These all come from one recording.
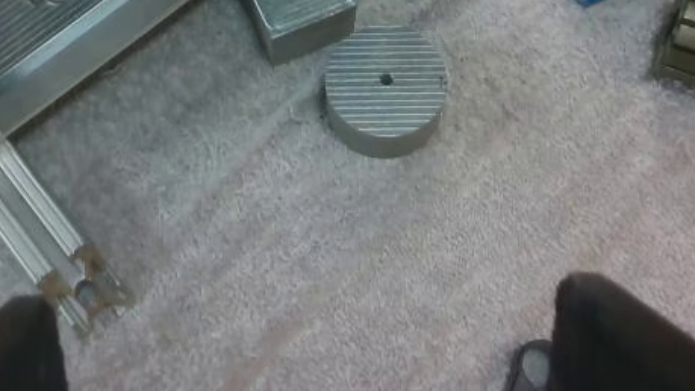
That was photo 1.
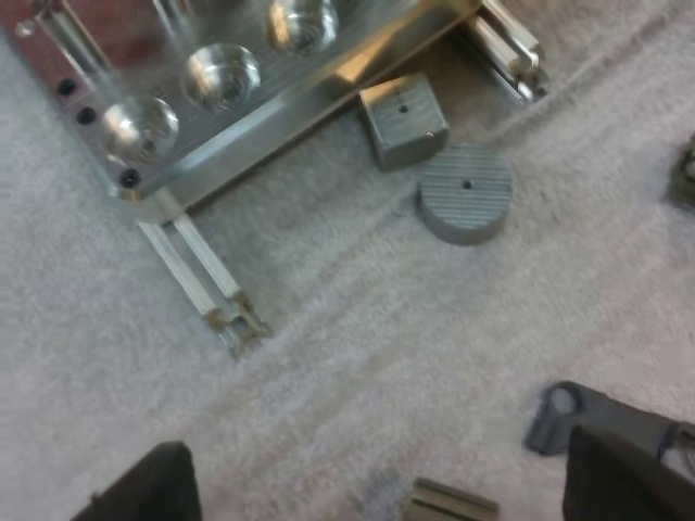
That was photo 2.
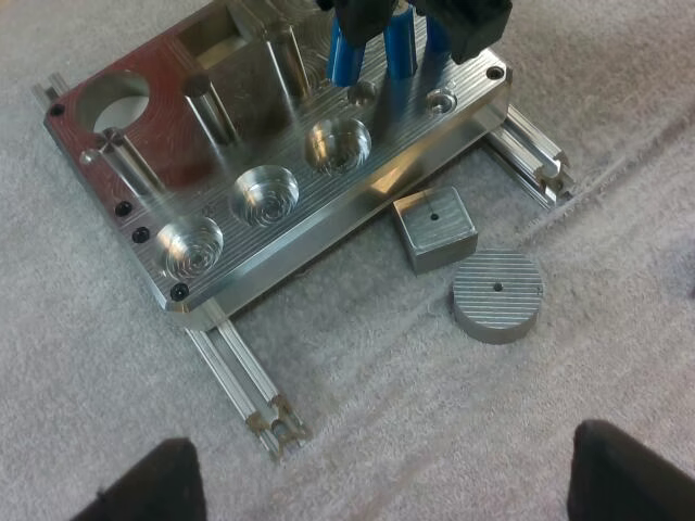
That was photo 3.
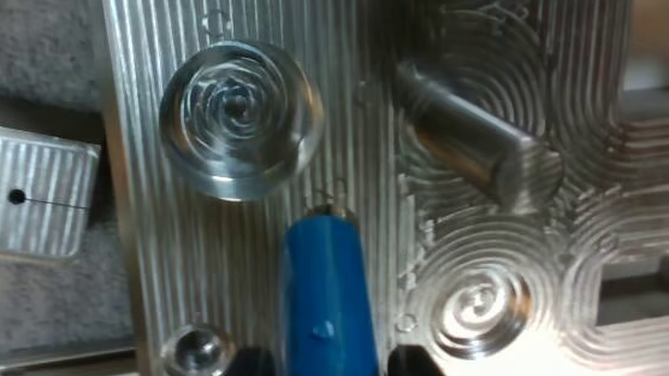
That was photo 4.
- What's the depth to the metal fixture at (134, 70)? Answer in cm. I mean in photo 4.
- 17.3 centimeters
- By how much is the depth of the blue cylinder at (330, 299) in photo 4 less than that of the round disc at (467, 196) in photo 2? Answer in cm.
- 23.8 centimeters
